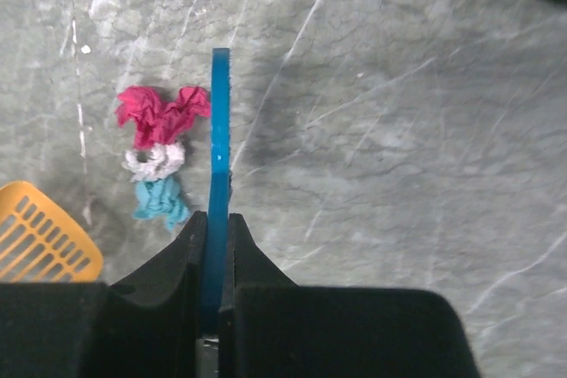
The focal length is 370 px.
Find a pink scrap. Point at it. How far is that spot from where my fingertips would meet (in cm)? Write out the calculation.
Where the fingertips would meet: at (219, 219), depth ≈ 14.9 cm
Pink scrap: at (162, 119), depth ≈ 26.7 cm
Forward = object depth - fingertip depth = 26.7 - 14.9 = 11.8 cm
Right of the fingertips ≈ -4.6 cm
Down from the fingertips ≈ -5.8 cm
Distance = √(forward² + right² + down²) = √(11.8² + (-4.6)² + (-5.8)²) = 13.9 cm
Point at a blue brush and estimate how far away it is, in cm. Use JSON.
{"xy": [217, 215], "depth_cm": 13.4}
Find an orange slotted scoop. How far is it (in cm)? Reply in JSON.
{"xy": [14, 241], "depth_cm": 30.9}
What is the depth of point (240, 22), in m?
0.25
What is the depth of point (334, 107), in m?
0.26
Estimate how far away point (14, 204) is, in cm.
29.2
